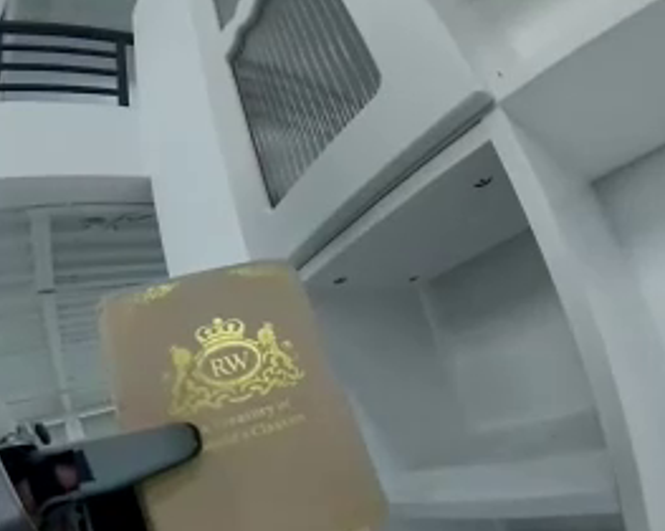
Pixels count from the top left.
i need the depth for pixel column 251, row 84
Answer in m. ~0.443 metres.
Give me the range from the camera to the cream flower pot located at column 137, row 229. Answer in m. No cream flower pot in view, so I can't say.
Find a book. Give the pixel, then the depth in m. column 238, row 423, 0.240 metres
